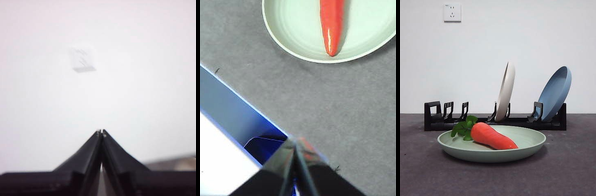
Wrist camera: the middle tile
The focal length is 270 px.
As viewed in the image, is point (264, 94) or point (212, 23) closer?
point (264, 94)

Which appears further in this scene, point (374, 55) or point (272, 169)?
point (374, 55)

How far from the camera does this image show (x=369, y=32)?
34.5 cm

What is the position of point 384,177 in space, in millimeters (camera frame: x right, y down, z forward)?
(95, 87, 303)

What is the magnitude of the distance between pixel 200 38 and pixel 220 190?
0.224 m

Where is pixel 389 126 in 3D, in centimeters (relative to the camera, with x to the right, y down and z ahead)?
(10.6, 3.2, 31.5)

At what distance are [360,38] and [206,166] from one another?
10.26 inches

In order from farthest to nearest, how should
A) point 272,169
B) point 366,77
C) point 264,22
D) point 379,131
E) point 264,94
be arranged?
point 264,22 → point 264,94 → point 366,77 → point 379,131 → point 272,169

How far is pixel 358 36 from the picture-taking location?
348mm

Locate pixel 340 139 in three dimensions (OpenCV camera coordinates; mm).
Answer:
(51, 49, 325)

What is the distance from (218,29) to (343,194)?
1.242ft

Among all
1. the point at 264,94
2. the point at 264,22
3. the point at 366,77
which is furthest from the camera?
the point at 264,22

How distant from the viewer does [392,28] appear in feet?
1.074

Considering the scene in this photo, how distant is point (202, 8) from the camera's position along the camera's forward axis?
1.405 ft

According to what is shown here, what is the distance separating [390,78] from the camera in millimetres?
328

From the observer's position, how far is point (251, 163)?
0.353m

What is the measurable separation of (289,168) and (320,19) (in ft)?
0.914

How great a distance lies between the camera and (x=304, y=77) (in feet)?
1.172

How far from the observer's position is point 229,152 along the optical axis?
13.87 inches

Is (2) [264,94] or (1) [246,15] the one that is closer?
(2) [264,94]

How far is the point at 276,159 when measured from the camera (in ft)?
0.344

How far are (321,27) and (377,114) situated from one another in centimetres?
13.8

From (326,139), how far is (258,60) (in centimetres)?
14.6
